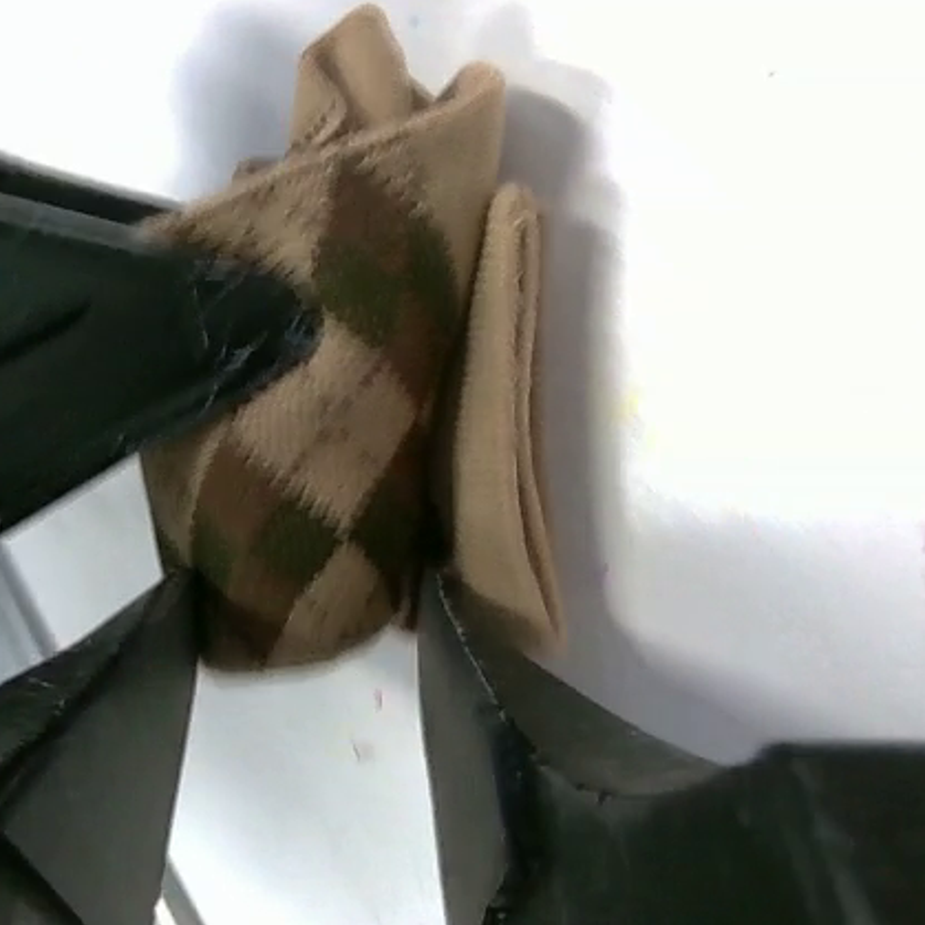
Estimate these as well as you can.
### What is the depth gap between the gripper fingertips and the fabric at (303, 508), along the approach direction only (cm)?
0.7 cm

